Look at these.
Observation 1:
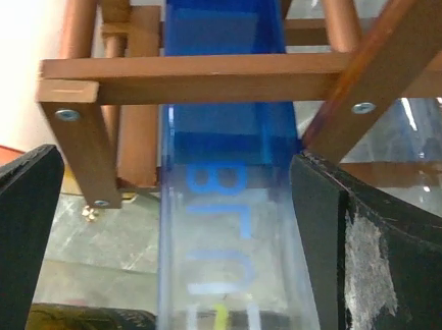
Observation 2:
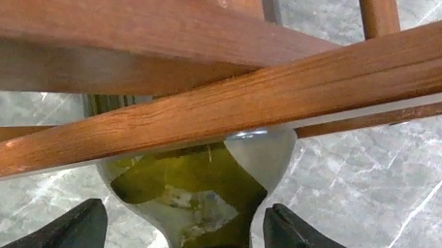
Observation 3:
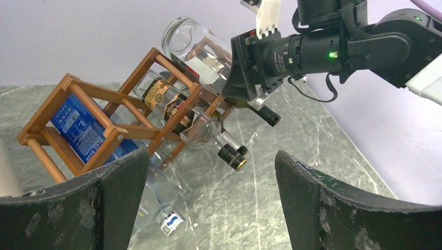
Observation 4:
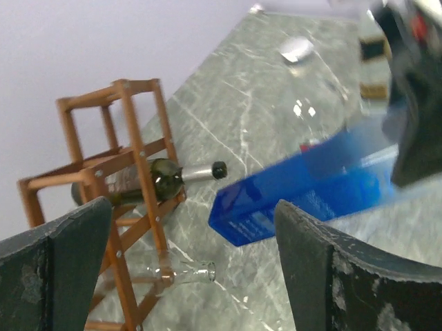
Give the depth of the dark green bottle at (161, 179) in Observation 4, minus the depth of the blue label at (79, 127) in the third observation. 13.8 cm.
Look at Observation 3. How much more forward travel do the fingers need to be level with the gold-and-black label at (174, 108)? Around 21.4 cm.
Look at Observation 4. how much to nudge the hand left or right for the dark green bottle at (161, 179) 6.6 cm left.
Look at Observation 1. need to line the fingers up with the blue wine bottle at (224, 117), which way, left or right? Right.
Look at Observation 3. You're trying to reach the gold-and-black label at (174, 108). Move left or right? Left.
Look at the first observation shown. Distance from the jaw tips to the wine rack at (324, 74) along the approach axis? Around 2.4 cm.
